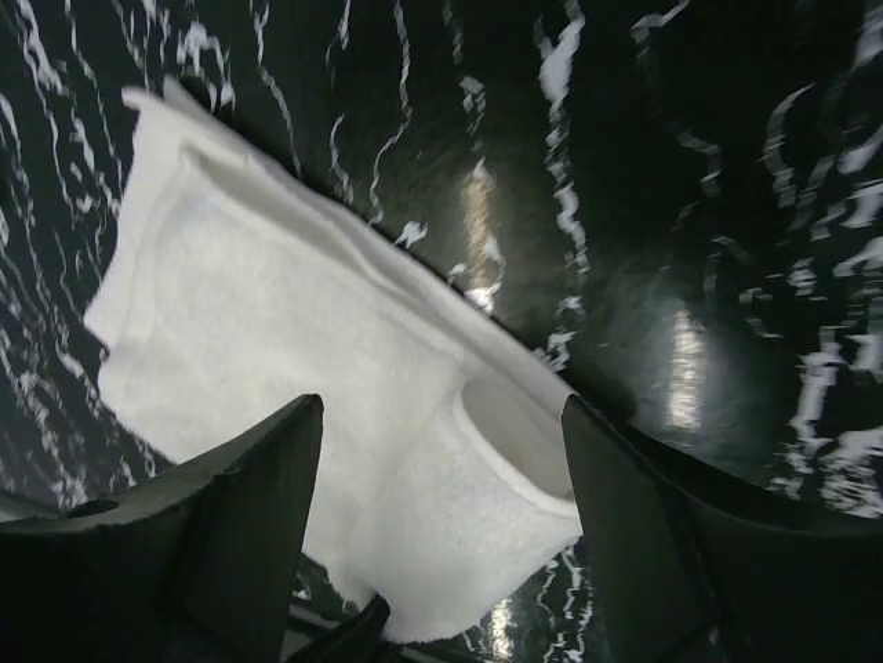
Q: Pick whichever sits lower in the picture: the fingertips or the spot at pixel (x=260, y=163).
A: the fingertips
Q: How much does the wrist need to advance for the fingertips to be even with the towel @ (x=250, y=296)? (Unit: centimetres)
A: 12.4cm
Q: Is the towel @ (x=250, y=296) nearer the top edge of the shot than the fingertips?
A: yes
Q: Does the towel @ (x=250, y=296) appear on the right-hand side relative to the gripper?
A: no
